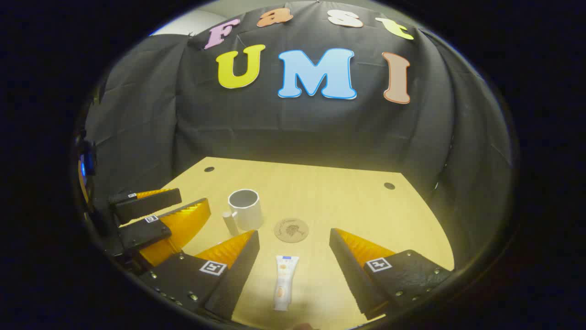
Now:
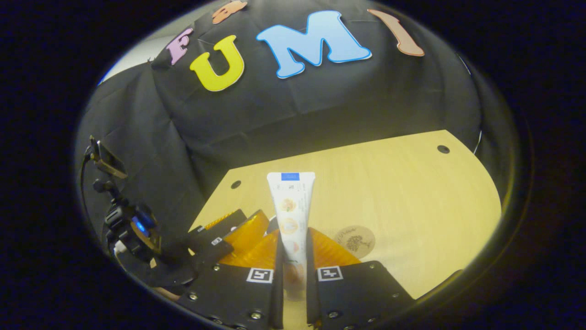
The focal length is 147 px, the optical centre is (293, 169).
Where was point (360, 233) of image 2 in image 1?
[298, 224]
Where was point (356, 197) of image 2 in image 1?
[301, 200]
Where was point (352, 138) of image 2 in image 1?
[315, 159]
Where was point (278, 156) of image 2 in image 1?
[250, 158]
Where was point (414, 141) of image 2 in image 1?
[367, 173]
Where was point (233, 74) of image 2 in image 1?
[246, 78]
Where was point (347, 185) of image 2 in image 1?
[297, 191]
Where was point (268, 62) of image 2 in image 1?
[277, 79]
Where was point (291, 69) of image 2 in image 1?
[290, 92]
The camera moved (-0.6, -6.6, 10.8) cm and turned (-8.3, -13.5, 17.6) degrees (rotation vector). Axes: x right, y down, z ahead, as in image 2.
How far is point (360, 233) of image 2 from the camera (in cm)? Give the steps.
Match in image 1: (298, 224)
Lens distortion: too large to triangulate
Estimated depth: about 26.8 cm
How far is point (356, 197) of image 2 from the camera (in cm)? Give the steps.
Match in image 1: (301, 200)
Lens distortion: too large to triangulate
Estimated depth: about 35.5 cm
